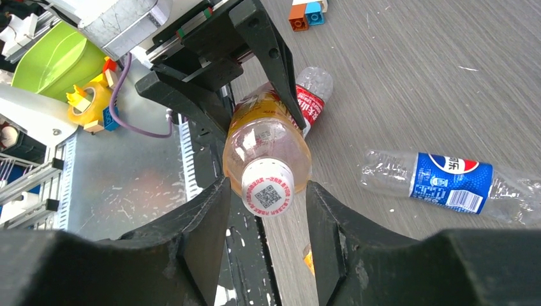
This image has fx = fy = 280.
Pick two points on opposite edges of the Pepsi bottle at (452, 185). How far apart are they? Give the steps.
True size ≈ 6.2 cm
Endpoints: (448, 208), (458, 158)
Apparent size = sqrt((458 - 448)^2 + (208 - 158)^2) = 51 px
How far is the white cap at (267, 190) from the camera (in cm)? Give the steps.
True size ≈ 3.2 cm
Endpoints: (265, 158), (270, 216)
Apparent size = sqrt((270 - 265)^2 + (216 - 158)^2) = 58 px
Distance from the camera = focal length * true size / apparent size = 280 * 3.2 / 58 = 15.4 cm
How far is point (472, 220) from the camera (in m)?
0.34
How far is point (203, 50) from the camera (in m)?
0.21
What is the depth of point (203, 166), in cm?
53.3
